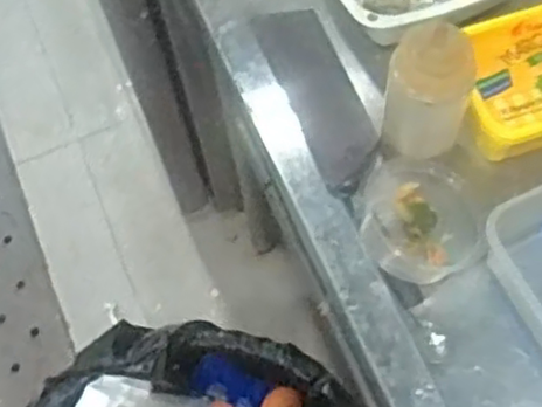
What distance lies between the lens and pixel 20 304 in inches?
59.11

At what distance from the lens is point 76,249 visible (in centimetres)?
153.6

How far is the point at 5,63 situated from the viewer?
68.00 inches

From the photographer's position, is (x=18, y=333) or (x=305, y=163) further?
(x=18, y=333)

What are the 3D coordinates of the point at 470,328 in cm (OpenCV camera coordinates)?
(16.6, 10.4, 66.9)

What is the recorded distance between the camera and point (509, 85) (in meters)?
0.676

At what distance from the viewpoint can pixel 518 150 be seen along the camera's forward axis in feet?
2.275

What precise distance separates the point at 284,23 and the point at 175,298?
0.808 meters

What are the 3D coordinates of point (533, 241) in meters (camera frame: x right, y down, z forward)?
(0.222, 0.032, 0.675)

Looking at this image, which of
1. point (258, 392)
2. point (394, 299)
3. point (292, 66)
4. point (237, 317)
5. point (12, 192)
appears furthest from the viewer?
point (12, 192)

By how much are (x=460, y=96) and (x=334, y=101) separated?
159mm

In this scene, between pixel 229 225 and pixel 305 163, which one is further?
pixel 229 225

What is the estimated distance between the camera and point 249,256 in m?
1.498

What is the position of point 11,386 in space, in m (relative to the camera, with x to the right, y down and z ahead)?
(-0.452, 0.317, 1.441)

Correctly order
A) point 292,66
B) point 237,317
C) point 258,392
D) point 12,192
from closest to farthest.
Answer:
point 292,66 < point 258,392 < point 237,317 < point 12,192

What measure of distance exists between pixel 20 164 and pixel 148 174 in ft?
0.836

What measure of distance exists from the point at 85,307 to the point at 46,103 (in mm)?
461

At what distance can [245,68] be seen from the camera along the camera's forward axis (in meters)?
0.753

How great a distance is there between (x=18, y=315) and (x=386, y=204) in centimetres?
99.5

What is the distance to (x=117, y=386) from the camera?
952 millimetres

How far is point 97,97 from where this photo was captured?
1.689m

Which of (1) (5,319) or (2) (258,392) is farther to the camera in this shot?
(1) (5,319)

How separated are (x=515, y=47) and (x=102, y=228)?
1036 millimetres
